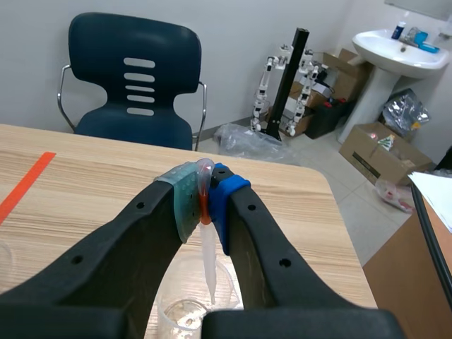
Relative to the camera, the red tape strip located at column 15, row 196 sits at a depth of 41 cm.
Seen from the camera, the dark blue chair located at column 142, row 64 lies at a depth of 102 cm.
